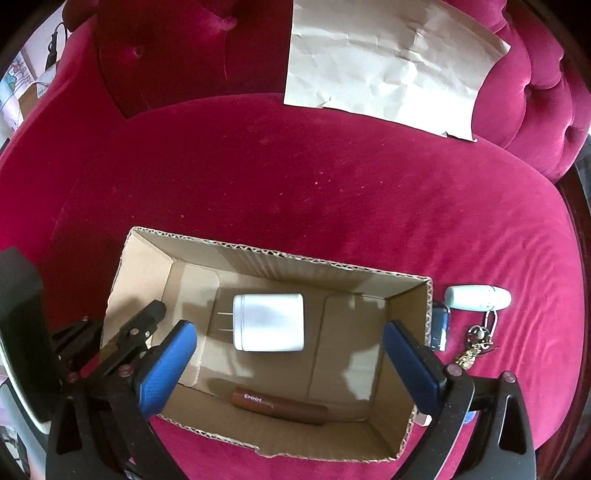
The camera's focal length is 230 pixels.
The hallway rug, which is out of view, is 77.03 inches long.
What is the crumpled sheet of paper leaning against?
The backrest of the seat
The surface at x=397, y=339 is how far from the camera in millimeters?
Around 92 millimetres.
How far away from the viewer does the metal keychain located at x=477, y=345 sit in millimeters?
Around 151 millimetres.
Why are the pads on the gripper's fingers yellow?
They aren't yellow; they're blue.
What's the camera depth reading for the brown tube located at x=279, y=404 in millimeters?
Around 140 millimetres.
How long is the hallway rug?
77.03 inches
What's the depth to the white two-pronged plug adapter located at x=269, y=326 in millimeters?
Around 149 millimetres.
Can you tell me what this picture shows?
A gripper with blue pads reaches toward an open cardboard box on a tufted red velvet seat, with small items in the box, keys beside it and a creased sheet of paper behind.
